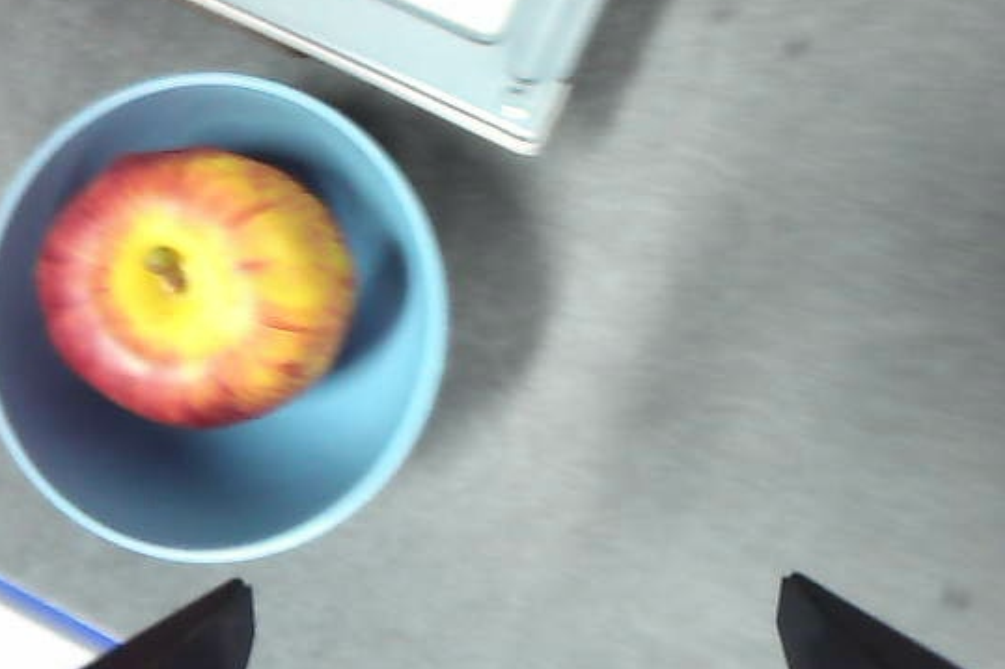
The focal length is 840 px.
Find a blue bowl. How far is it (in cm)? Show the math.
Position in the image: (250, 489)
Endpoints: (209, 73), (209, 561)
Size in the image = 561 - 73 = 488 px
True size ~ 12.1 cm
Distance = focal length * true size / size in the image = 840 * 12.1 / 488 = 20.8 cm
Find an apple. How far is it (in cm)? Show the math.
Position in the image: (196, 274)
Endpoints: (151, 417), (239, 155)
Size in the image = sqrt((239 - 151)**2 + (417 - 155)**2) = 276 px
True size ~ 6.8 cm
Distance = focal length * true size / size in the image = 840 * 6.8 / 276 = 20.7 cm
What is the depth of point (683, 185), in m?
0.250
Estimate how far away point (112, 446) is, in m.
0.228
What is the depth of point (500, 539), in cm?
25.5
